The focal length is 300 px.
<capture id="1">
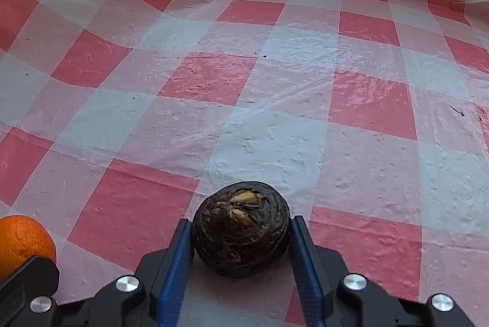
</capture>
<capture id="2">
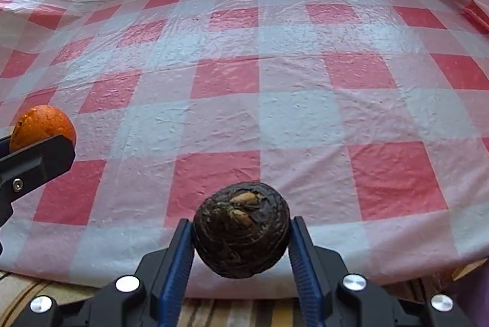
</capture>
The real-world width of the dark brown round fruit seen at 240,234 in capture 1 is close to 0.04 m.
